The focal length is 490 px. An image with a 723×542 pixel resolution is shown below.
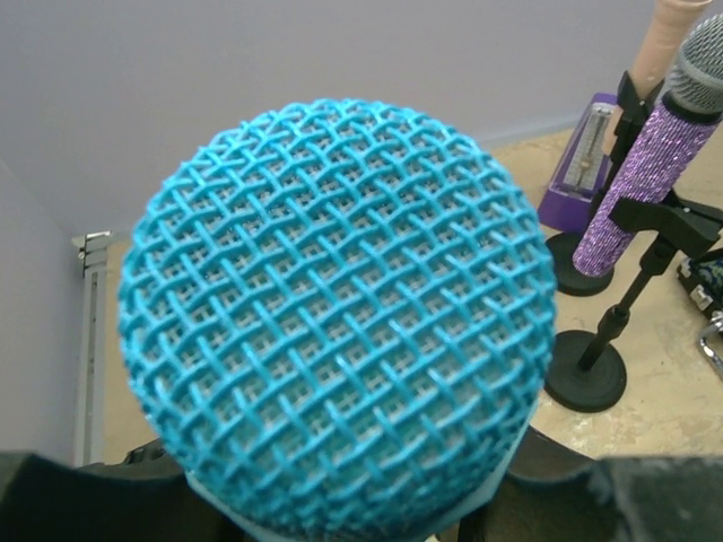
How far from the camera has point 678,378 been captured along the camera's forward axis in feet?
1.903

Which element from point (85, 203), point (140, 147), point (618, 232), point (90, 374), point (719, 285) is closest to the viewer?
point (618, 232)

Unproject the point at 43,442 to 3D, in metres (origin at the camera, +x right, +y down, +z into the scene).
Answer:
(-0.367, 0.198, 0.584)

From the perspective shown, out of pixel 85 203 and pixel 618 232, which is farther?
pixel 85 203

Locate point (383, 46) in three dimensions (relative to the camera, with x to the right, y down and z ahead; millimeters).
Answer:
(32, -321, 695)

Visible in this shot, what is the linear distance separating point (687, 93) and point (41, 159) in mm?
762

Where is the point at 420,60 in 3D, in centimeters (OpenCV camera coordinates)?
(9.0, -31.7, 72.6)

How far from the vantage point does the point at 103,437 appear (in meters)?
0.614

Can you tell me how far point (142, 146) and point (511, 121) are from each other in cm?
61.1

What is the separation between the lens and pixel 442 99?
78.9 centimetres

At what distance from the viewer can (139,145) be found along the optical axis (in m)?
0.718

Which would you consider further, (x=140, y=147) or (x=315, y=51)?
(x=140, y=147)

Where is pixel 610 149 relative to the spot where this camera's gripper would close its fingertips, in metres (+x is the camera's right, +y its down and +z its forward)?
(0.296, -0.172, 0.412)

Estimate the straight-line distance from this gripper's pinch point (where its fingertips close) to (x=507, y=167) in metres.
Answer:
0.753

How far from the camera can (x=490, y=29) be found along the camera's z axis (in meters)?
0.715

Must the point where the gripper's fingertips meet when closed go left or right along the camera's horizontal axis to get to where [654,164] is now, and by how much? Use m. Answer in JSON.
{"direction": "right", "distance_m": 0.208}

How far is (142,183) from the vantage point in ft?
2.524

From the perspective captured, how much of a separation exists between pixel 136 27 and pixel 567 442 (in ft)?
2.330

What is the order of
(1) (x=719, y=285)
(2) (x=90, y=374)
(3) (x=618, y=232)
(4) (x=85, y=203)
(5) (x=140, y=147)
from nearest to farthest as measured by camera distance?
(3) (x=618, y=232) → (1) (x=719, y=285) → (2) (x=90, y=374) → (5) (x=140, y=147) → (4) (x=85, y=203)

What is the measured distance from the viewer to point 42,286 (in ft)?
2.230

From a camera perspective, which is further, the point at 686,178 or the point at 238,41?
the point at 686,178

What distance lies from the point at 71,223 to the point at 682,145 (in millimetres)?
820

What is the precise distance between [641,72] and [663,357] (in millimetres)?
355

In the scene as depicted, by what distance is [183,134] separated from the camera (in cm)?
72.2

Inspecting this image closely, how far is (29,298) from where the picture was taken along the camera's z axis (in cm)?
64.6

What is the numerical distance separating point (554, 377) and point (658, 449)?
0.458 feet

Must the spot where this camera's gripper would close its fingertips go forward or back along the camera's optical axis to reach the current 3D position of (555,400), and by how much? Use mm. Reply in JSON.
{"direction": "forward", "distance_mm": 433}
